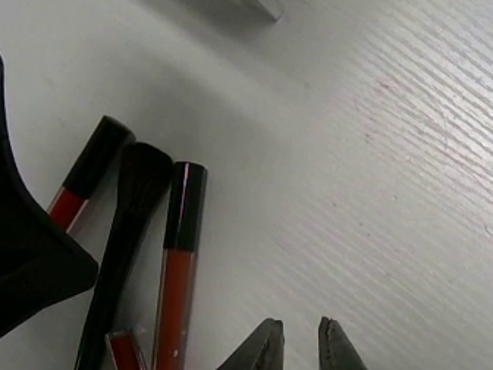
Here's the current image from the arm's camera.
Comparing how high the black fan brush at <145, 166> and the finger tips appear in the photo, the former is higher.
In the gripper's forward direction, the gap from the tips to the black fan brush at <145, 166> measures 119 millimeters.
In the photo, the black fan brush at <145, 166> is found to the left of the gripper.
